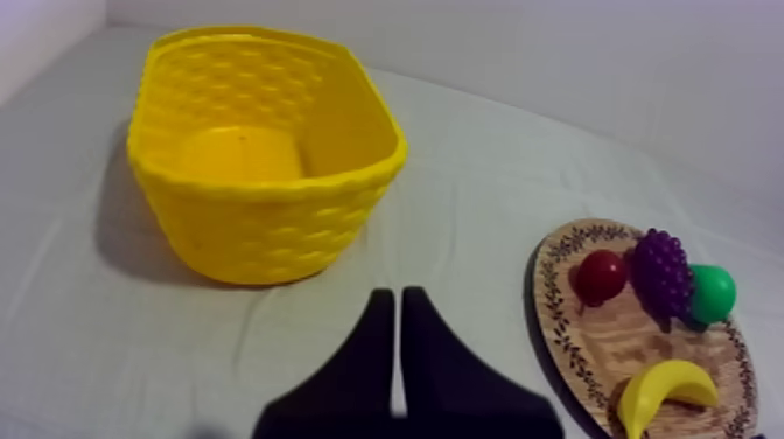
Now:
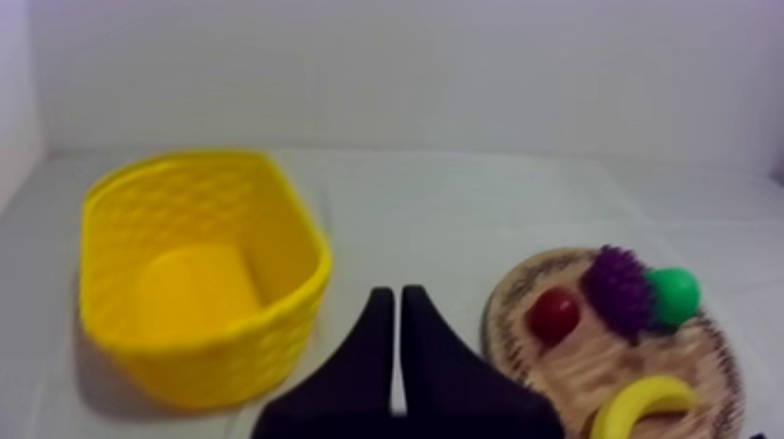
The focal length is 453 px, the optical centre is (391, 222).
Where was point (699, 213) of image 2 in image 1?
[737, 233]
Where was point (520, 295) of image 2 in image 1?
[567, 252]
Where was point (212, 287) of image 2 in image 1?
[261, 169]
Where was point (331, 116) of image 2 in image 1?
[408, 43]
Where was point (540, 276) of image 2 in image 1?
[587, 240]
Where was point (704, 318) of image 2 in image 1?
[730, 326]
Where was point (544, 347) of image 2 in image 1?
[583, 306]
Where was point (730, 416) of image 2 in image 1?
[743, 426]
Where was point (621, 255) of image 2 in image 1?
[668, 239]
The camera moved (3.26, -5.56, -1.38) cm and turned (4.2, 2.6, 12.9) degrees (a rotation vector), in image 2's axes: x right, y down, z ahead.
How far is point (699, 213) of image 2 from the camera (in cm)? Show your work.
Match in image 1: (737, 233)
Lens distortion: too large to triangulate
Estimated depth ~ 71.8 cm
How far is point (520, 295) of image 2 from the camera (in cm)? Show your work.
Match in image 1: (567, 252)
Lens distortion: too large to triangulate
Estimated depth ~ 47.8 cm
